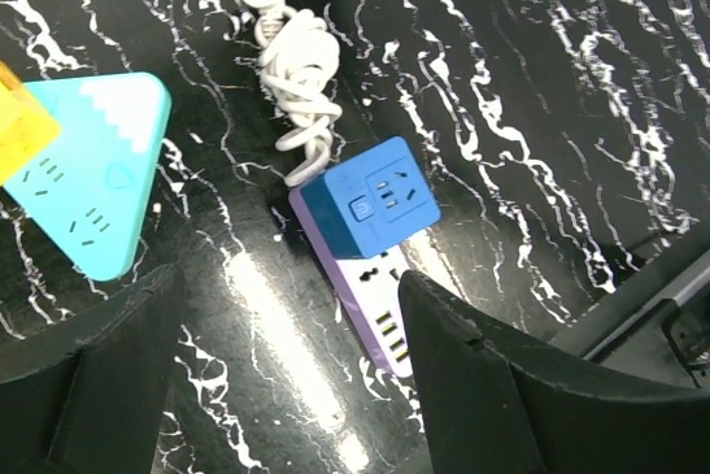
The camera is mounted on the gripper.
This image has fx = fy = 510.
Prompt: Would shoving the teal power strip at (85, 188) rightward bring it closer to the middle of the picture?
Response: yes

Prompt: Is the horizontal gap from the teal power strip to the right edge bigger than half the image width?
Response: yes

